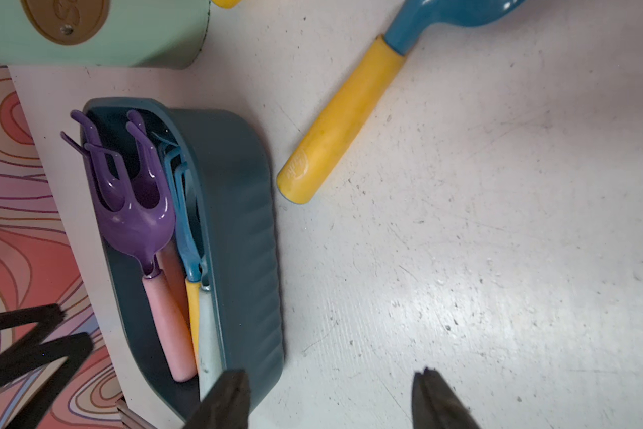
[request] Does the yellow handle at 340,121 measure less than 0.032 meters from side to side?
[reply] Yes
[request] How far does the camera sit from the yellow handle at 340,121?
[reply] 0.178 meters
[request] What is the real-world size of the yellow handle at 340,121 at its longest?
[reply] 0.097 meters
